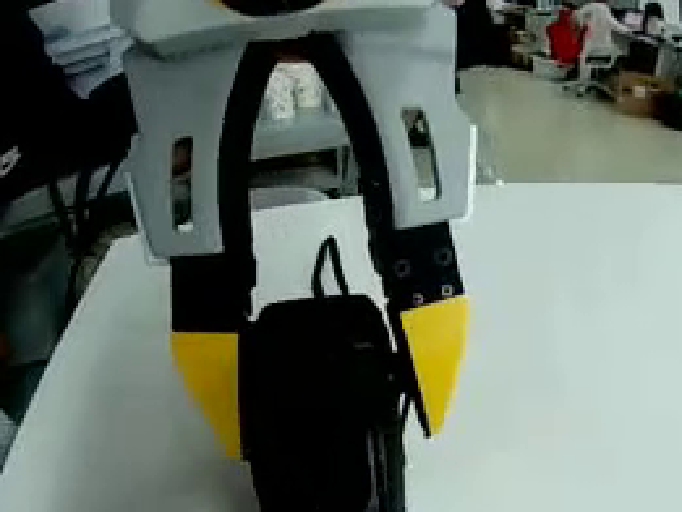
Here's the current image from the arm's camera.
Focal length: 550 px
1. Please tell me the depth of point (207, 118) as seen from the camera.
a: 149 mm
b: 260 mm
a
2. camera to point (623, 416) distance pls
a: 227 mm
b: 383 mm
a
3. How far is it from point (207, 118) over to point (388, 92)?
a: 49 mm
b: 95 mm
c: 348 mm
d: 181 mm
a
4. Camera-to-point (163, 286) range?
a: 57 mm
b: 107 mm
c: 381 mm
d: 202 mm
c
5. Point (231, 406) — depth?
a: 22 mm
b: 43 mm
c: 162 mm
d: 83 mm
c
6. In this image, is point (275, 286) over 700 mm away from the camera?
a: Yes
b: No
b
